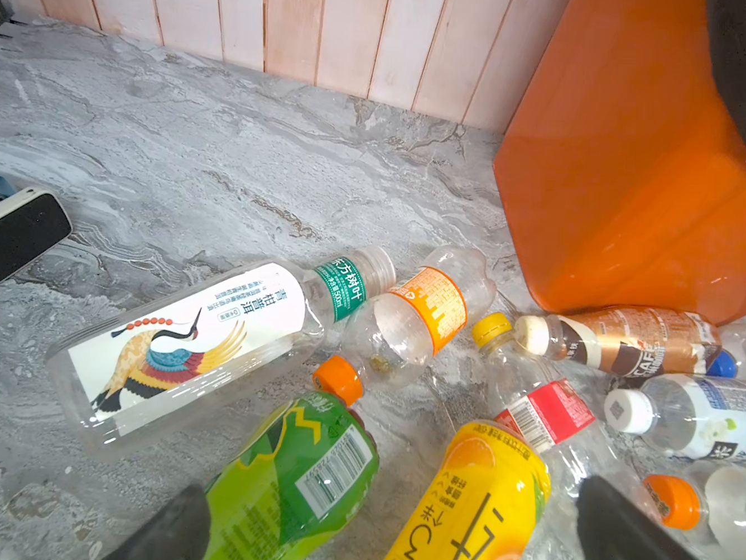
- Splitting the picture with one vertical line so the yellow bottle at <466, 521> and the green bottle at <285, 492> land on different sides, which side gets the yellow bottle at <466, 521>: left or right? Return JSON.
- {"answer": "right"}
- If a line-scan sensor read this frame column by column starting from the left edge, which would it capture first, the green bottle at <285, 492> or the yellow bottle at <466, 521>? Return JSON.
- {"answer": "the green bottle"}
